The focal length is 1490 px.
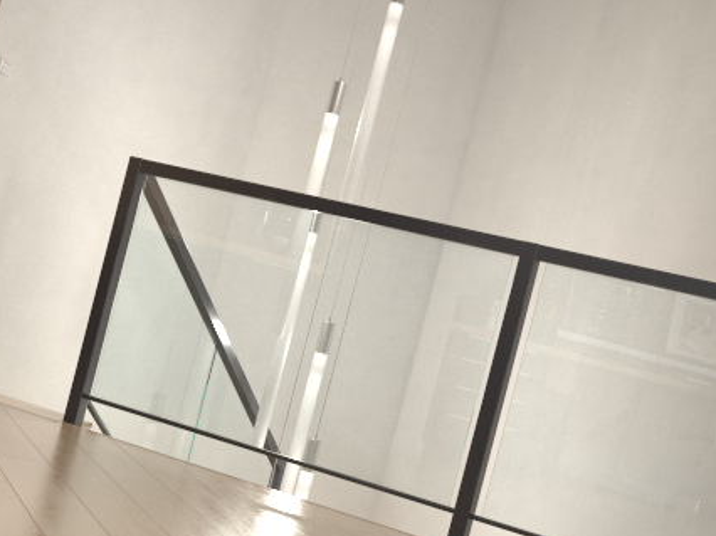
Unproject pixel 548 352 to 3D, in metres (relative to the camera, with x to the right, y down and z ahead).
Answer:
(0.60, 0.27, 4.72)

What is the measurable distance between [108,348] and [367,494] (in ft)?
10.9

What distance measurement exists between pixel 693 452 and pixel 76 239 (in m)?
3.32

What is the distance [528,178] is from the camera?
301 inches

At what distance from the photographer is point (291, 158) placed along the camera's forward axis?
8126mm

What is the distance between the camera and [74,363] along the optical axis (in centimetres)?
699

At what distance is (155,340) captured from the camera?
5299mm

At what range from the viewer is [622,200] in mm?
6739

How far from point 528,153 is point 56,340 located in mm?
2609

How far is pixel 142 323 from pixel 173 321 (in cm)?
13

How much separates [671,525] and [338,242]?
1435 mm

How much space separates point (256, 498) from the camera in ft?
15.4

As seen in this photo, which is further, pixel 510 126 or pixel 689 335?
pixel 510 126

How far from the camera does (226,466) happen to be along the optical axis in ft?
21.4

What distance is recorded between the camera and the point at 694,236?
6138 mm

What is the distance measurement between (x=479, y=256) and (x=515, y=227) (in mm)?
2834

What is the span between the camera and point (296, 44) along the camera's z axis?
8107 millimetres

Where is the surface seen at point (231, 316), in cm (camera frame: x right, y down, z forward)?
(-44, 17, 519)

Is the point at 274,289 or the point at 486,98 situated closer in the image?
the point at 274,289

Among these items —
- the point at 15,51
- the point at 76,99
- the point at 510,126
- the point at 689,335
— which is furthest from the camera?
the point at 510,126

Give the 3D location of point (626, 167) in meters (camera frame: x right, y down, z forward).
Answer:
(1.20, -0.45, 6.79)

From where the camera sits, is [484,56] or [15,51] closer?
[15,51]

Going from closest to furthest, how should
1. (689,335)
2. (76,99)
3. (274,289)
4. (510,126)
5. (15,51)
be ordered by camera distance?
(689,335)
(274,289)
(15,51)
(76,99)
(510,126)
